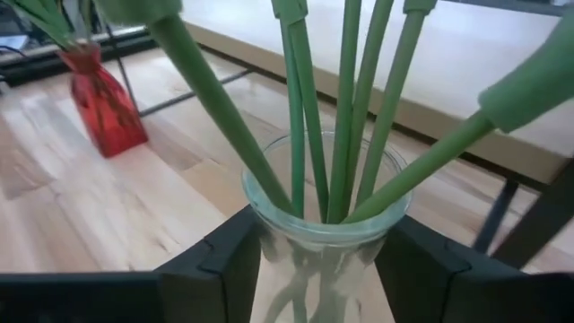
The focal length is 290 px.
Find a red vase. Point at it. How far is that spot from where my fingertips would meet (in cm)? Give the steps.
Where the fingertips would meet: pixel (316, 212), depth ≈ 10.9 cm
Red vase: pixel (104, 104), depth ≈ 30.0 cm
Forward = object depth − fingertip depth = 30.0 − 10.9 = 19.1 cm
Right of the fingertips ≈ -20.1 cm
Down from the fingertips ≈ -7.9 cm
Straight-line distance = √(forward² + right² + down²) = √(19.1² + (-20.1)² + (-7.9)²) = 28.8 cm
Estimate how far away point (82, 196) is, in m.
0.28
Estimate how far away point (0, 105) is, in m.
0.41
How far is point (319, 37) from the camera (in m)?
0.18
